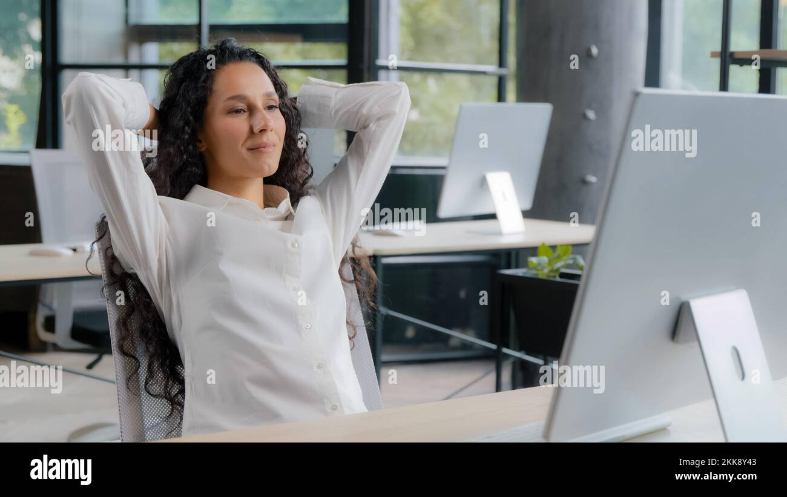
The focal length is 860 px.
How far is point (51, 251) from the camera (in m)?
2.803
